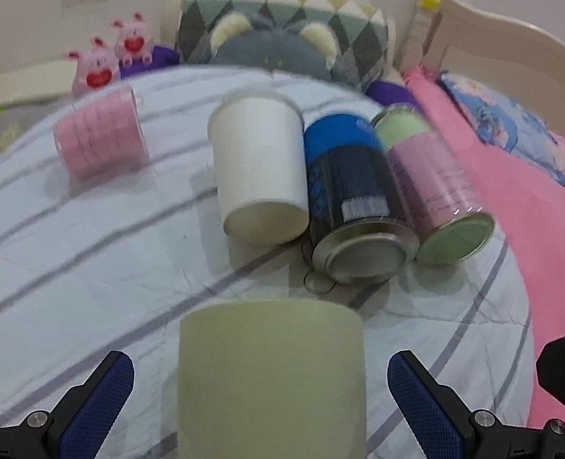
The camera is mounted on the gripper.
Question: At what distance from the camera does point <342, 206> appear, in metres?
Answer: 0.163 m

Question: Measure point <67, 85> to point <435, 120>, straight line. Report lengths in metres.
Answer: 1.192 m

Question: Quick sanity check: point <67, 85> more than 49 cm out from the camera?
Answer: yes

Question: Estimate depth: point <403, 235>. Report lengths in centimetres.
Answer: 15.9 cm

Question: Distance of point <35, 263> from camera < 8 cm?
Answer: no

